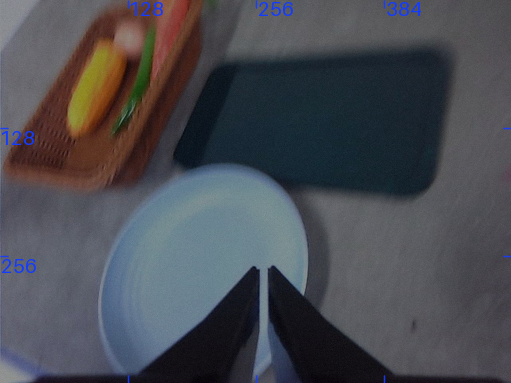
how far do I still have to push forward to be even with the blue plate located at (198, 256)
roughly 0.186 metres
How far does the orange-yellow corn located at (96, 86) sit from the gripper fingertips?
roughly 0.442 metres
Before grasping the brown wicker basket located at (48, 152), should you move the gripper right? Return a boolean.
false
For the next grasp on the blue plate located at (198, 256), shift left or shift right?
left
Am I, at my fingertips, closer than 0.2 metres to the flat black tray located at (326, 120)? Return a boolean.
false
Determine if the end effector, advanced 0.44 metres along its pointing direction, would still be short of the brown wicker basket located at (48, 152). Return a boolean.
false
